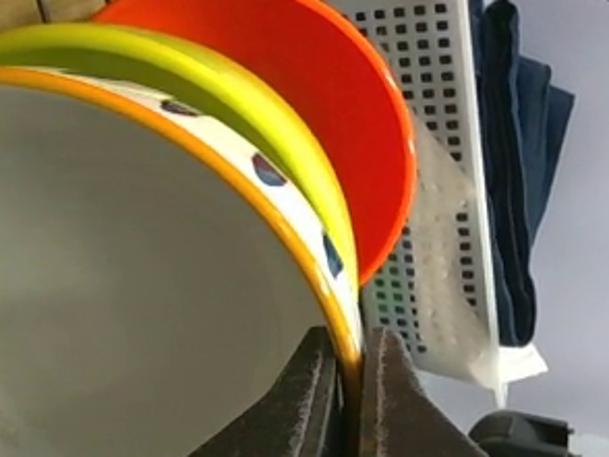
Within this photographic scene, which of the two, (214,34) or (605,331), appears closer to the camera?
(214,34)

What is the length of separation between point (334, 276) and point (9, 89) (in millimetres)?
59

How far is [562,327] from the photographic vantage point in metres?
0.80

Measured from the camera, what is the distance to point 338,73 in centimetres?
24.1

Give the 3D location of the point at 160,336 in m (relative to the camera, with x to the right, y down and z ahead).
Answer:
(-0.028, 0.022, 0.165)

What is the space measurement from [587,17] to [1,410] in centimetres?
64.7

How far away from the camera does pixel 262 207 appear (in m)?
0.13

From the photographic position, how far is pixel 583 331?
793mm

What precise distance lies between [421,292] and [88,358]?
42.5 centimetres

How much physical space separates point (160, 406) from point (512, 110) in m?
0.45

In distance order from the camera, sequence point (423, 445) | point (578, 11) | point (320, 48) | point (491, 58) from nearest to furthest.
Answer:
point (423, 445) → point (320, 48) → point (491, 58) → point (578, 11)

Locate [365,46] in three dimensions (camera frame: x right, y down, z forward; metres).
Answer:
(0.018, -0.052, 0.234)

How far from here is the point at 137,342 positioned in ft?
0.55

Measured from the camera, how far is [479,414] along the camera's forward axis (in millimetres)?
847

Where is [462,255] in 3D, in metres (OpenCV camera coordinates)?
(0.108, 0.018, 0.543)

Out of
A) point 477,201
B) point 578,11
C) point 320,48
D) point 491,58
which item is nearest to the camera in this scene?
point 320,48

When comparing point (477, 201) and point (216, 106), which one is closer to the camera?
point (216, 106)

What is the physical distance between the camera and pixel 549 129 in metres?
0.70

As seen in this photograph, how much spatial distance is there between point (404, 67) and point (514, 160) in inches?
4.19

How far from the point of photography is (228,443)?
93 mm

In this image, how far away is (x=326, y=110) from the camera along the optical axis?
250 millimetres

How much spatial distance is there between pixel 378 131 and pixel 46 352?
0.391 ft
